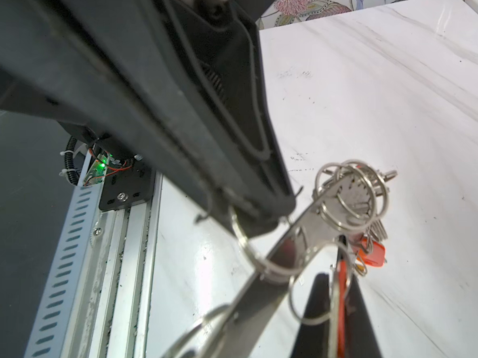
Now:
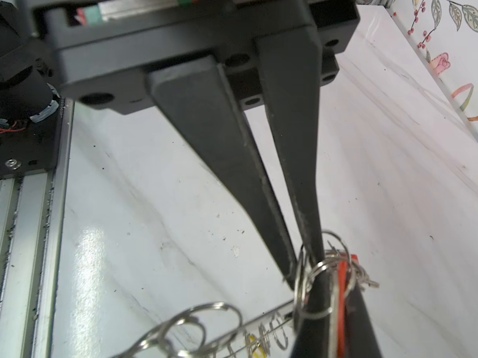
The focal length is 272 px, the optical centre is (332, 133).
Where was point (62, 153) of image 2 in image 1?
[157, 185]
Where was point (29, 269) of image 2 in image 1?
[132, 289]
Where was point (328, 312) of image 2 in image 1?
on the gripper
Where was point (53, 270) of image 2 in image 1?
[148, 291]
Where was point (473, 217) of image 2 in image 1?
out of view
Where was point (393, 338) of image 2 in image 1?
out of view
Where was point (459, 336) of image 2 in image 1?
out of view
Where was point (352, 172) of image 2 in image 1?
[427, 186]
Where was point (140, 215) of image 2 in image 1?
[215, 240]
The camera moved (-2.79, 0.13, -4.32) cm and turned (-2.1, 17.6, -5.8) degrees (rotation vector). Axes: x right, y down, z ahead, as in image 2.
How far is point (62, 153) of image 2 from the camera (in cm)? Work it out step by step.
Match in image 1: (157, 185)
Lens distortion: small
Without the rotation = (157, 185) rotated by (2.1, -17.6, 5.8) degrees = (0, 161)
Parallax in x = 0 − 62 = -62 px
Pixels from centre = 0 − 332 = -332 px
Depth = (focal length × move right − pixels from centre × move ahead) ÷ parallax = (272 × (-2.79) − (-332) × (-4.32)) ÷ (-62) = (-758.88 − 1434.24) ÷ (-62) = -2193.12 ÷ (-62) = 35.4 cm
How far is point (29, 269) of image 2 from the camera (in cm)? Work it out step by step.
Match in image 1: (132, 289)
Lens distortion: small, but non-square pixels can throw off triangulation
Depth ≈ 28.9 cm
